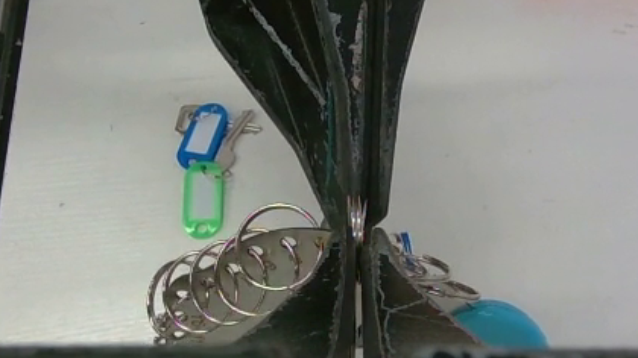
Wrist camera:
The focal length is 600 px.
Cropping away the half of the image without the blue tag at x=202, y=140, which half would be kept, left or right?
left
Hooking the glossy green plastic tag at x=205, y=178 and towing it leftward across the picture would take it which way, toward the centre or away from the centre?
away from the centre
